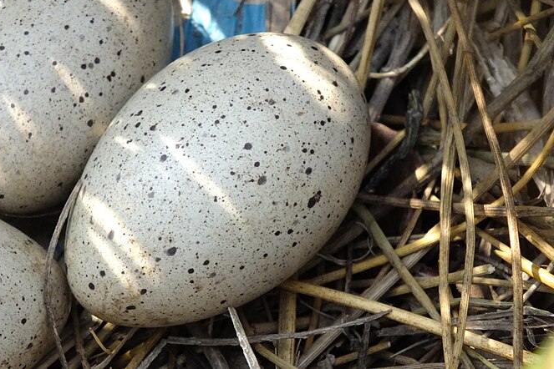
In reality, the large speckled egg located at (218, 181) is 3cm wide.
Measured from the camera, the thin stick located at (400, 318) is 16cm away.
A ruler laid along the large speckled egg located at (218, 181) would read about 5cm.
